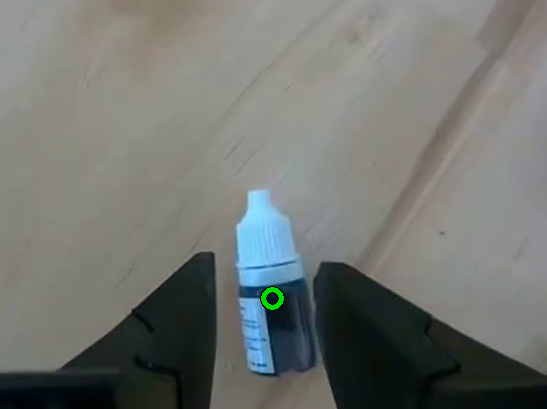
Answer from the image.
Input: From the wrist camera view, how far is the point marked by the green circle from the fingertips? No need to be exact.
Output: 2 cm
